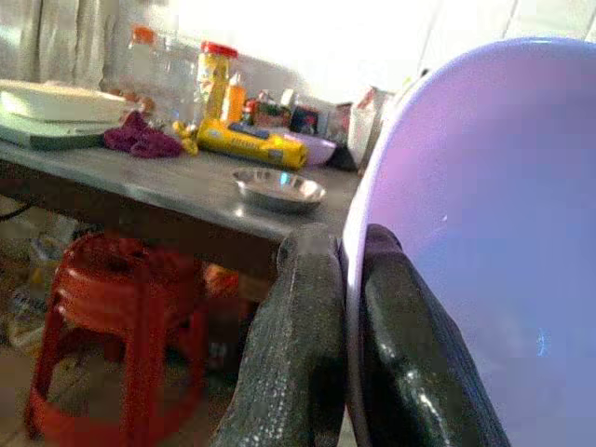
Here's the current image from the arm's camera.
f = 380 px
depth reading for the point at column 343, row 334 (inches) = 2.4
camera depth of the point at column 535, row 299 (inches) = 5.2
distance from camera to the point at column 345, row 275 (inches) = 2.8
